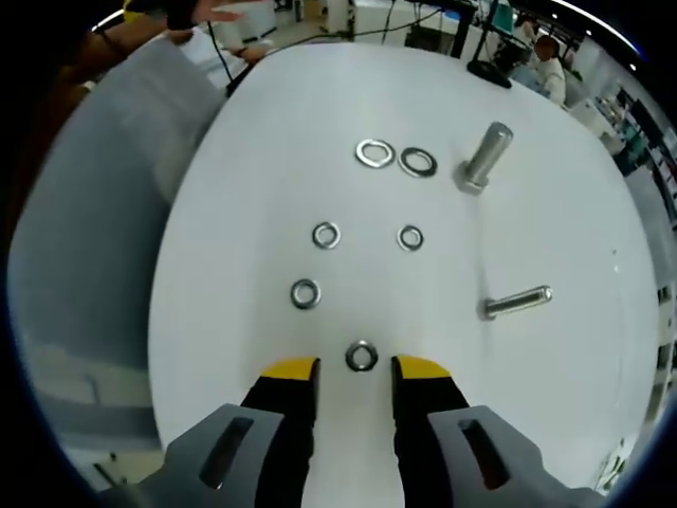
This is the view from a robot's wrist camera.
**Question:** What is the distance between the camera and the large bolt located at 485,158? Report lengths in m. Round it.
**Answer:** It's 0.13 meters away.

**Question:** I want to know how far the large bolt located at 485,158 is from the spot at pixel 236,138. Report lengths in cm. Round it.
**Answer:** That's roughly 23 centimeters.

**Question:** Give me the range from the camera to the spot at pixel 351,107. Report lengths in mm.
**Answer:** It's roughly 204 millimeters from the lens.

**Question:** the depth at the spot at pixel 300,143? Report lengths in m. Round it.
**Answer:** Its depth is about 0.18 meters.

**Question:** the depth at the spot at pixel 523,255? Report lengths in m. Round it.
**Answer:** About 0.15 meters.

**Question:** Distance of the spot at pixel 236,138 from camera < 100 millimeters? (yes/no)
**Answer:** no

